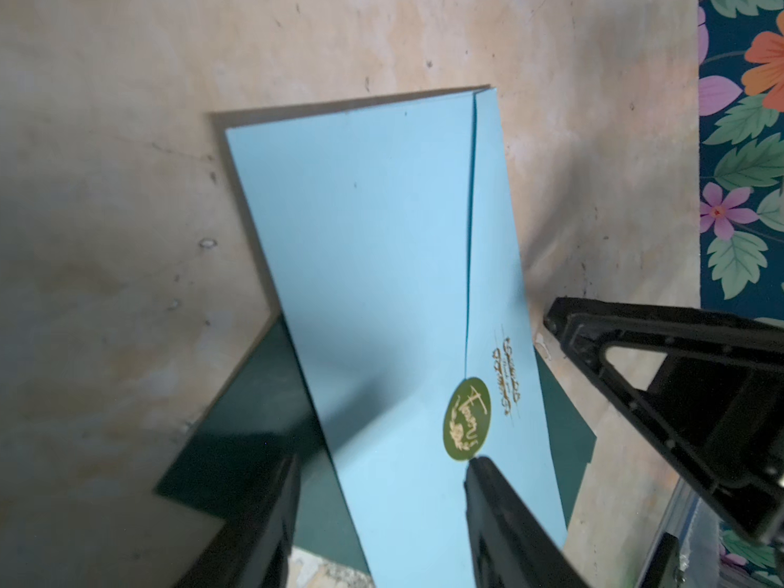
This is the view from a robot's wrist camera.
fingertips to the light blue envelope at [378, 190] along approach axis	4.4 centimetres
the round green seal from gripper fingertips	5.5 centimetres
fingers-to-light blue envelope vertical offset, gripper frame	up by 6.1 centimetres
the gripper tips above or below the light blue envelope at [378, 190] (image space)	below
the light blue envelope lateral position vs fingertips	left by 0.3 centimetres
